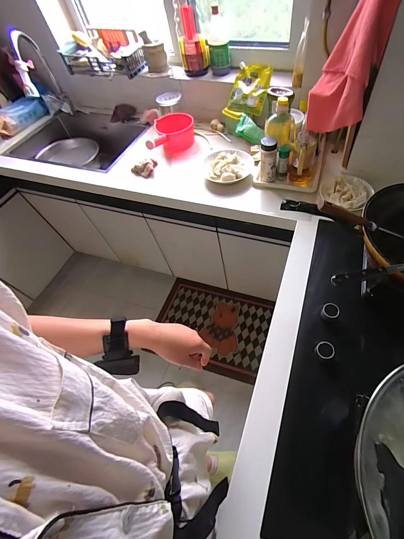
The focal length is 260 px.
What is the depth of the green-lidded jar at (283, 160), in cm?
94.4
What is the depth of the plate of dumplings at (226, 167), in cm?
103.3
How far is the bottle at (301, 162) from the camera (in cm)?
90.9
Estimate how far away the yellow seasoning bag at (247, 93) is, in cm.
112.3
